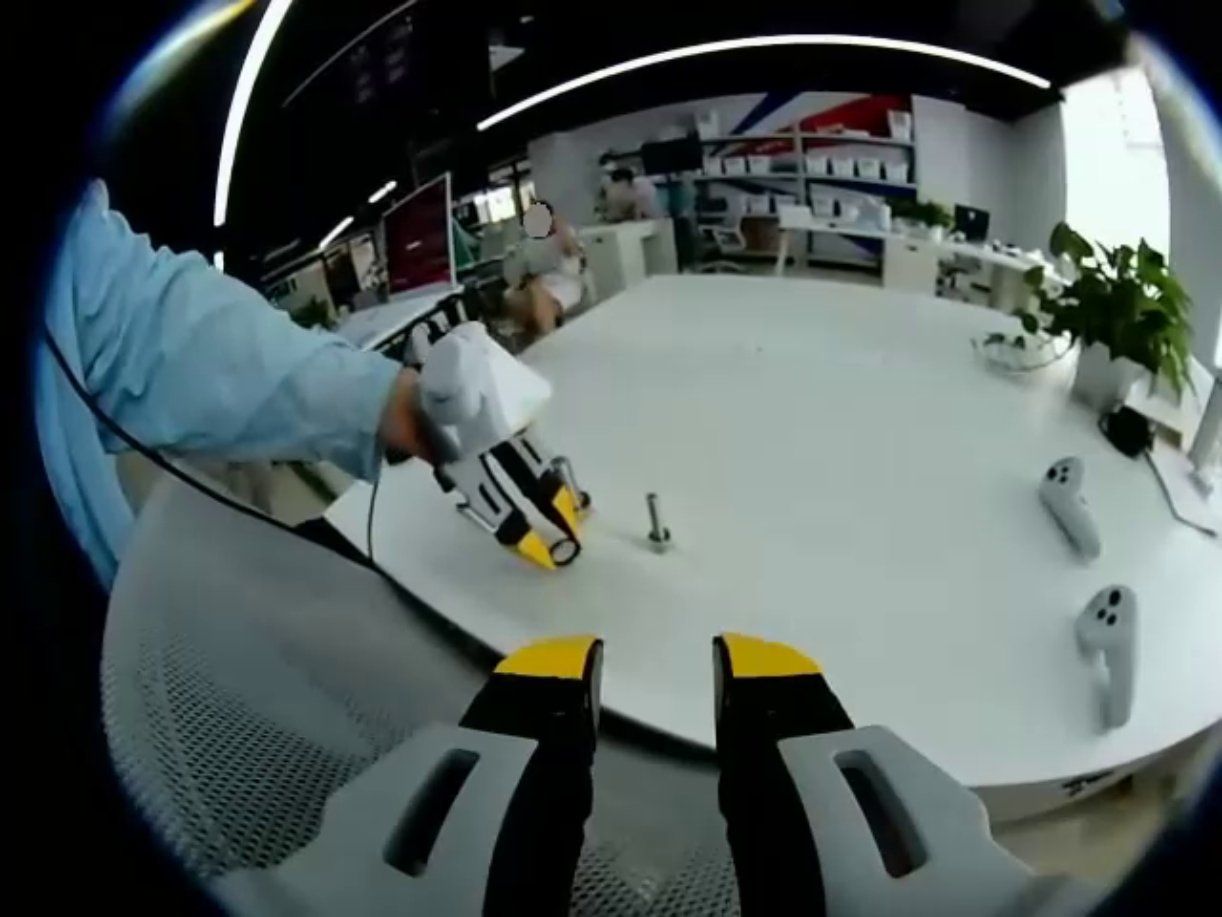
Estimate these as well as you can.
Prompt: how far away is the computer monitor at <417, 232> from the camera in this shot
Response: I'd say 682 millimetres.

